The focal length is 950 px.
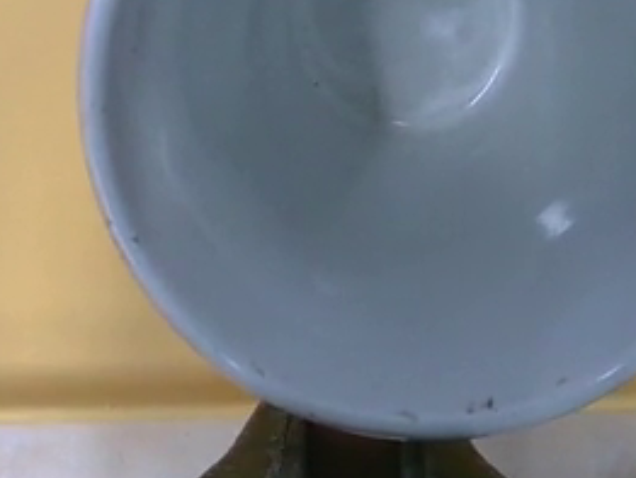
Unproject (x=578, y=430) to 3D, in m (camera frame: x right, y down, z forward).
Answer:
(0.049, 0.036, 0.174)

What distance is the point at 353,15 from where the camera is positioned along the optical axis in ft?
0.415

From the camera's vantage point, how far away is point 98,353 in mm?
173

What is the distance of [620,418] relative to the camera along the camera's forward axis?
175 mm

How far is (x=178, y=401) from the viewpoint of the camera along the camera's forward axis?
0.560 feet

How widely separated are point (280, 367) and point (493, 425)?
0.91 inches

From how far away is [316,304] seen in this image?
0.358ft

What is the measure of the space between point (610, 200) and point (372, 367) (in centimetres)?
3.4

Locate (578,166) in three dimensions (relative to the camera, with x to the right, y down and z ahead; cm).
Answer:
(3.1, -0.9, 11.4)

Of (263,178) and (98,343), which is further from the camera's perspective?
(98,343)

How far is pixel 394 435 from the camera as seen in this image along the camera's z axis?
9.9cm

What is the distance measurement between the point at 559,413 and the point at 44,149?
0.382ft

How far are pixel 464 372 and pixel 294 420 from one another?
2.8cm

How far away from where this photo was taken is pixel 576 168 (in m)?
0.114

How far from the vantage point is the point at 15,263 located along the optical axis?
17.5cm

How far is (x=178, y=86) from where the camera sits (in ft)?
0.347

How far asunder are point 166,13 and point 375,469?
64 mm

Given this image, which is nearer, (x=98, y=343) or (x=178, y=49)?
(x=178, y=49)

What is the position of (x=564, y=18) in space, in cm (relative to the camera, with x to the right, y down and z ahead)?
(3.0, -2.7, 11.7)

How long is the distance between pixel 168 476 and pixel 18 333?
0.038 m

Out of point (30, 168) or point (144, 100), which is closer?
point (144, 100)
